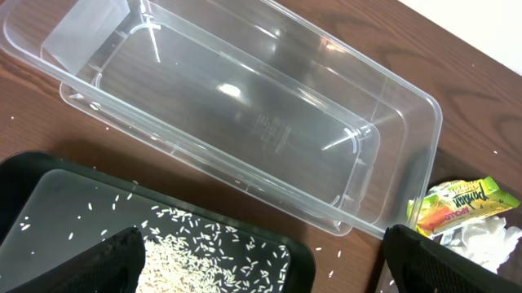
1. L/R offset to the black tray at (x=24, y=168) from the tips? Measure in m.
Left 0.197 m.
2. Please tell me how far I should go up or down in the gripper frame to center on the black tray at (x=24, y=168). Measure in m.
Down 0.039 m.
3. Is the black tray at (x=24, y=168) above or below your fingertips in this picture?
Above.
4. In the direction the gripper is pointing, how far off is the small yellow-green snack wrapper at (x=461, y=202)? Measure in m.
About 0.188 m.
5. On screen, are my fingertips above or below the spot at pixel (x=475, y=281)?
Above.
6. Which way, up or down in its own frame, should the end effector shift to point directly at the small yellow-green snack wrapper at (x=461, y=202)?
Down.
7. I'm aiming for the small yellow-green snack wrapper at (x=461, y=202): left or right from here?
Right.
